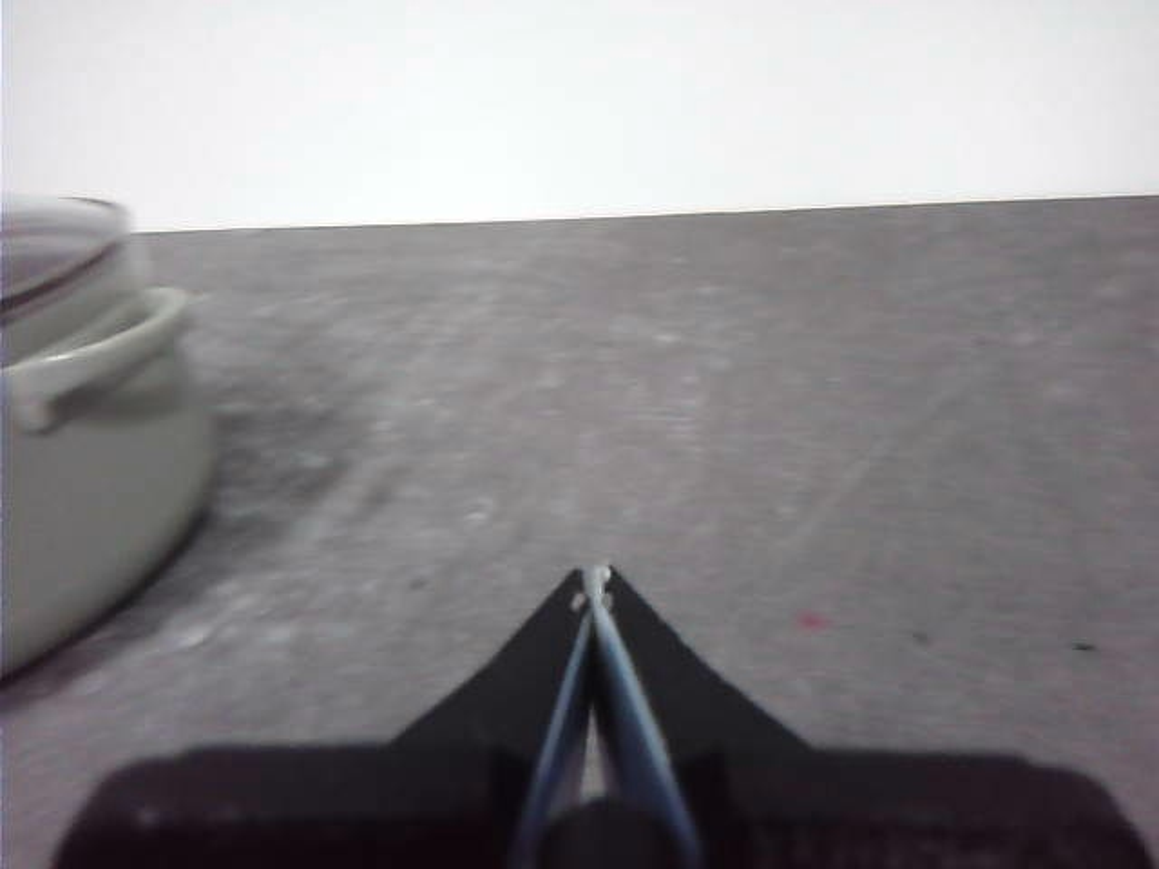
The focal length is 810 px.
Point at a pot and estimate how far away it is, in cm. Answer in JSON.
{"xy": [105, 417], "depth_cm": 30.3}
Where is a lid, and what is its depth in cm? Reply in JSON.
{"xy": [49, 236], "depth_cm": 38.3}
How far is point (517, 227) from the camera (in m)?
0.789
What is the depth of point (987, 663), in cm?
27.7
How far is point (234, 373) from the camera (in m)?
0.549
